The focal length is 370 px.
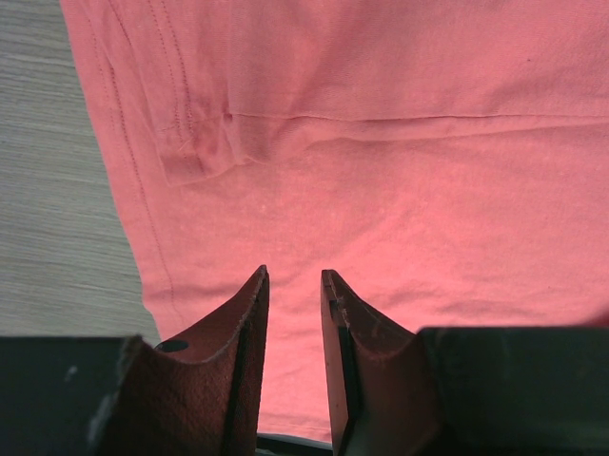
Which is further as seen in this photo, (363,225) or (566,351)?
(363,225)

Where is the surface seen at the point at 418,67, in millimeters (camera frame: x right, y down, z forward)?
(49, -70, 161)

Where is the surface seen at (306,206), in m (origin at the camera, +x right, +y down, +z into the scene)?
(0.001, -0.013, 0.213)

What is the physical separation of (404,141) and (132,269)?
192 mm

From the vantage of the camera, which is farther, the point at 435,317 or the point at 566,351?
the point at 435,317

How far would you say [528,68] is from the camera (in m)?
0.16

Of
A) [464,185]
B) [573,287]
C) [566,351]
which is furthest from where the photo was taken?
[573,287]

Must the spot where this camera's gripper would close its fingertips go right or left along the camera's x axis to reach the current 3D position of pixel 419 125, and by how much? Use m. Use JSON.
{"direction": "right", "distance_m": 0.058}

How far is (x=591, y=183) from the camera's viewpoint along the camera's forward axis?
189 mm

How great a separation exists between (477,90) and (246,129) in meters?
0.11

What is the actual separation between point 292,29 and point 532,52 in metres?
0.10

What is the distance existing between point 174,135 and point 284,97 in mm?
64

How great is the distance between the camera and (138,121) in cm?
20.0

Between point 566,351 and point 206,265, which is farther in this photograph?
point 206,265

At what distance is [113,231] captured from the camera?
9.40 inches

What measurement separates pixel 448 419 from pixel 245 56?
0.16 m

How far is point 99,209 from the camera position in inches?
9.14

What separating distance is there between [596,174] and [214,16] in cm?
20.2

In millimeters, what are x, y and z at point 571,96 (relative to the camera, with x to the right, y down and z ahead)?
(120, -61, 167)

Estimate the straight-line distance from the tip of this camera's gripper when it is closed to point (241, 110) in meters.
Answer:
0.08

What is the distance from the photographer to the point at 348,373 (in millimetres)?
66

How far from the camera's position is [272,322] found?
0.26 metres

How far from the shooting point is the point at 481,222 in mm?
206

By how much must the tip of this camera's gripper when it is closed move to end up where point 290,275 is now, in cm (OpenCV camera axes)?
(-0.6, 1.0, 8.7)

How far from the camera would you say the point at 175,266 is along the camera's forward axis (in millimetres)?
243

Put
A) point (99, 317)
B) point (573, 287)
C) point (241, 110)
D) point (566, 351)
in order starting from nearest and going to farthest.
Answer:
1. point (566, 351)
2. point (241, 110)
3. point (573, 287)
4. point (99, 317)

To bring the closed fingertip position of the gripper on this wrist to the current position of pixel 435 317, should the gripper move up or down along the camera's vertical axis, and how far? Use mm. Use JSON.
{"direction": "down", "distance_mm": 38}
